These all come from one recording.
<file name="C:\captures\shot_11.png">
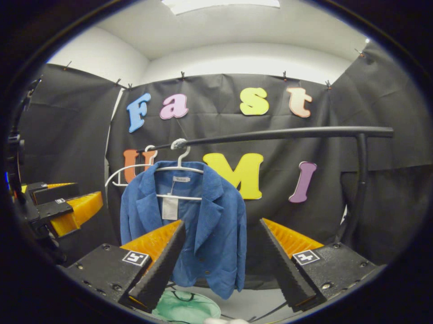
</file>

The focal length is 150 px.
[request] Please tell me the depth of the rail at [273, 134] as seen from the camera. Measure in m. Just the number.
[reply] 0.224
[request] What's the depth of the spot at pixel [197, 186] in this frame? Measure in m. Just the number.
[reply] 0.408
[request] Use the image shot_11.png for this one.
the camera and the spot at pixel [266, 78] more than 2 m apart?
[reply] No
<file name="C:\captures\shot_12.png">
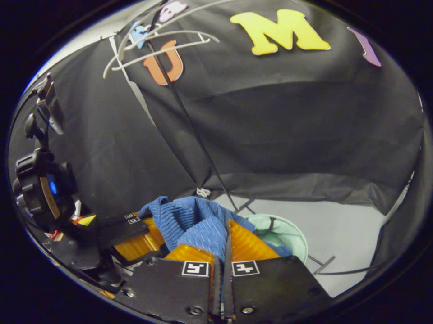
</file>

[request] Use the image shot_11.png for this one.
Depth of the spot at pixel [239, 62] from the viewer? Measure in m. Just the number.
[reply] 1.190
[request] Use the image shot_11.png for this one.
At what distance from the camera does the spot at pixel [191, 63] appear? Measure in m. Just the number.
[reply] 1.335
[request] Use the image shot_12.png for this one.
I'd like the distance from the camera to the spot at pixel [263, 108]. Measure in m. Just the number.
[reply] 0.593
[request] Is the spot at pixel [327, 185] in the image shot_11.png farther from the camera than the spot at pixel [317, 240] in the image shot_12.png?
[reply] Yes
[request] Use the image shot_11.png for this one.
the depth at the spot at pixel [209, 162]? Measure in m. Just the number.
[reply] 0.836
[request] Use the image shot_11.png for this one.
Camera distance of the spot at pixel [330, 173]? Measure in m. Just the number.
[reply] 0.701
